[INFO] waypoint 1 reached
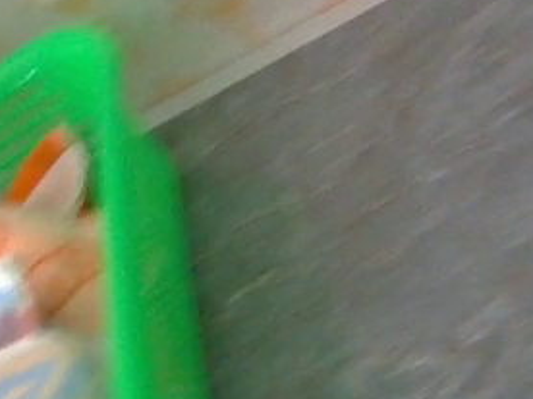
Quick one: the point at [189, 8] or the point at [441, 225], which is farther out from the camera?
Probably the point at [189, 8].

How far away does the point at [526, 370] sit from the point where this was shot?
Maybe 12 inches.

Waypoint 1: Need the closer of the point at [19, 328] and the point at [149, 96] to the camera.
the point at [19, 328]

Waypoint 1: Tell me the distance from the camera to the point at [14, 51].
Its depth is about 20 inches.

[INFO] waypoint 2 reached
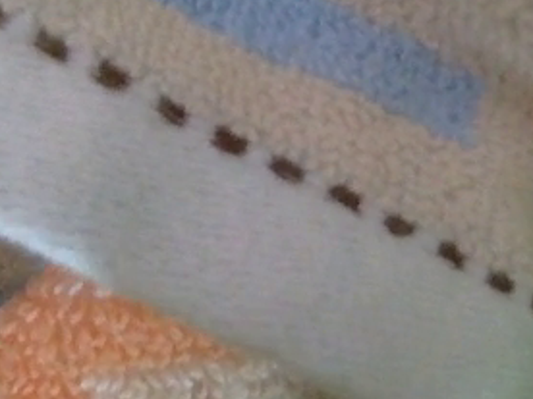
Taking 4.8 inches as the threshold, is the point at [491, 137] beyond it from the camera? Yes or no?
no

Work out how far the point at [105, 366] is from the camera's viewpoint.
Approximately 3 inches.

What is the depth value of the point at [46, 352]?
About 3 inches from the camera.

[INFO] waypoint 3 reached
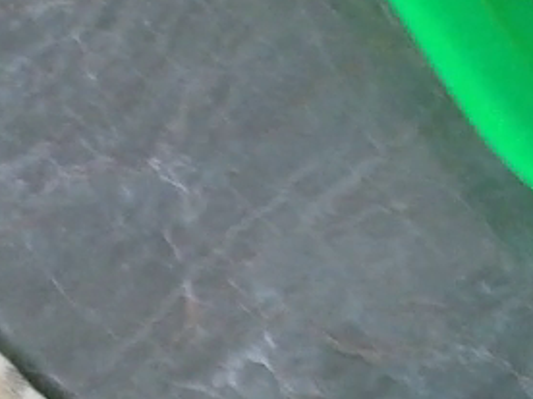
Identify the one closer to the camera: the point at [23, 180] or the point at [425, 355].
That's the point at [425, 355].

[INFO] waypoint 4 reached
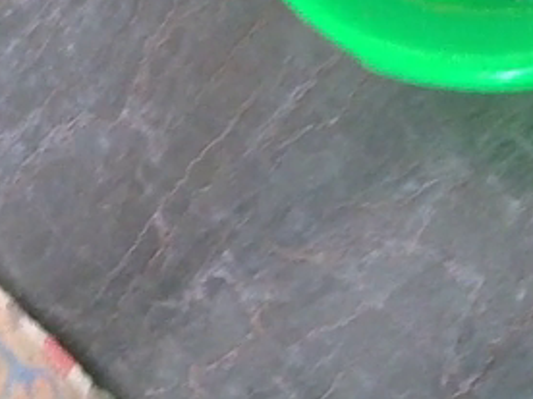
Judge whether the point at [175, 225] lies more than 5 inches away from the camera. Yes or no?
yes

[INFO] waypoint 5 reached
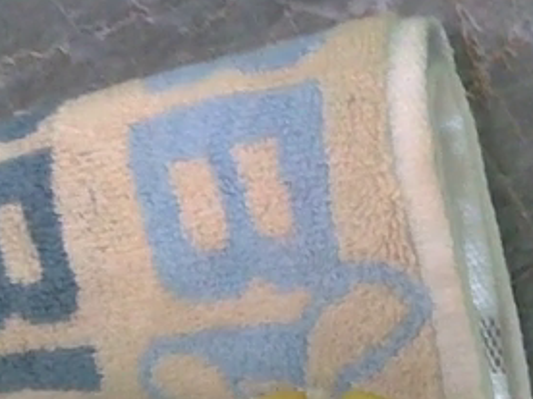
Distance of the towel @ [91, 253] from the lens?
Around 6 inches.

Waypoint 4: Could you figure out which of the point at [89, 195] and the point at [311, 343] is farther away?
It's the point at [89, 195].

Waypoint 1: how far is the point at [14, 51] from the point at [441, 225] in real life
About 12 inches, straight-line.

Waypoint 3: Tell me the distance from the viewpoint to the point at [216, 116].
10 inches, roughly.

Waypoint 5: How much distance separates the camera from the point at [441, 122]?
Around 5 inches.

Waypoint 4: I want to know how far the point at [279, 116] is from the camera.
It's 11 inches away.

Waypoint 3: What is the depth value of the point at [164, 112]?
Looks like 10 inches.

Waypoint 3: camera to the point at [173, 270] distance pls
Roughly 10 inches from the viewpoint.

